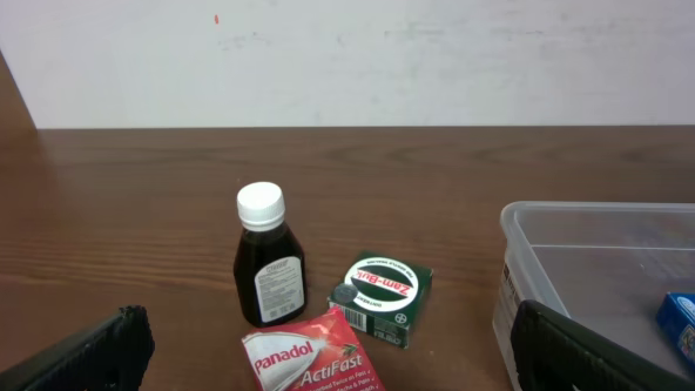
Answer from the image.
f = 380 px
Need to know: does aligning with the green Zam-Buk box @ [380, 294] require a leftward move of the jaws? Answer: No.
alignment move for the red packet @ [310, 362]? Answer: Left: 0.7 centimetres, down: 12.1 centimetres.
Which of the white cap and the blue packet @ [675, 317] is closer to the fingertips of the robot arm? Answer: The white cap.
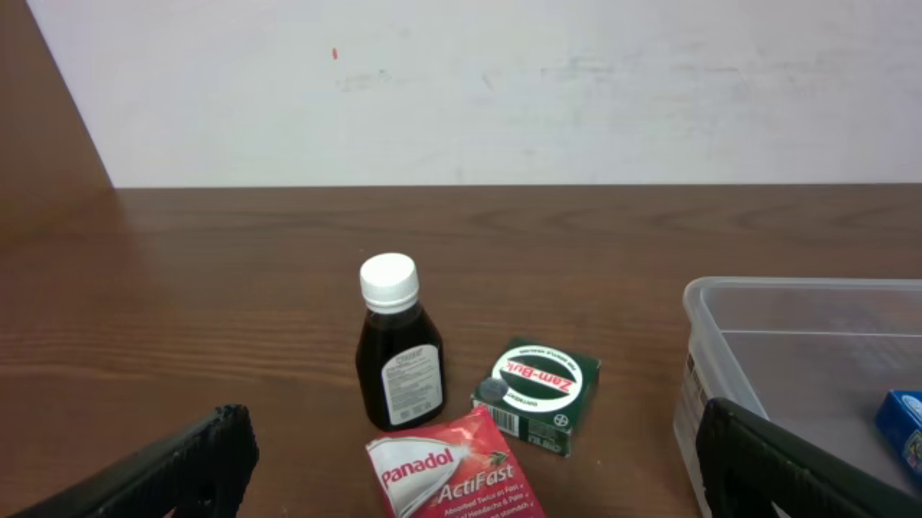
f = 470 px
Need to know: does aligning with the blue packet require a leftward move of the jaws? Answer: No.
Which of the green Zam-Buk box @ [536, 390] and the white cap is closer to the fingertips of the robot arm? Answer: The white cap.
